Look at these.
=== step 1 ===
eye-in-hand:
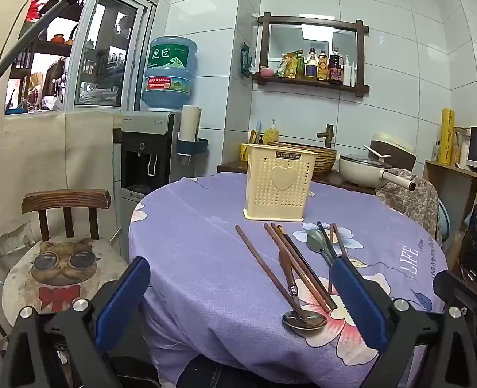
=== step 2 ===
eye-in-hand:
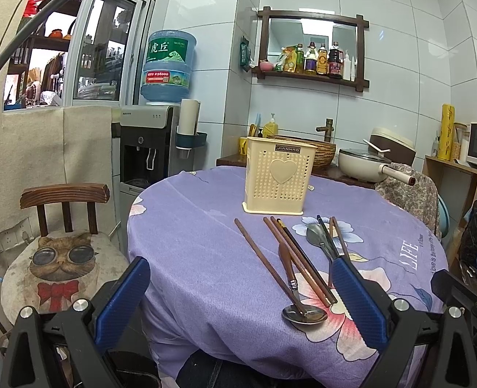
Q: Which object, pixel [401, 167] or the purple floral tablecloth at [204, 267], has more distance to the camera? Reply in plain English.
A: Between pixel [401, 167] and the purple floral tablecloth at [204, 267], the more distant from the lens is pixel [401, 167].
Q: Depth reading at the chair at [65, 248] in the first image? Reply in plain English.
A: From the lens, the chair at [65, 248] in the first image is about 417 mm away.
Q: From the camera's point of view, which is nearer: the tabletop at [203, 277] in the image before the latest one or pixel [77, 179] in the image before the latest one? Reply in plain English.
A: The tabletop at [203, 277] in the image before the latest one and pixel [77, 179] in the image before the latest one differ in depth, and the closer of them is the tabletop at [203, 277] in the image before the latest one.
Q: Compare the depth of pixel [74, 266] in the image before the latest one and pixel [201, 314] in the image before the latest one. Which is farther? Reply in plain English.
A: Of pixel [74, 266] in the image before the latest one and pixel [201, 314] in the image before the latest one, the one sitting further away is pixel [74, 266] in the image before the latest one.
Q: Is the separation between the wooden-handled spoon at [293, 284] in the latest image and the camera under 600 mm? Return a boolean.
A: True
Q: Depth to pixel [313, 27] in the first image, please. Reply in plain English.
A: The estimated depth of pixel [313, 27] in the first image from the camera is 1174 mm.
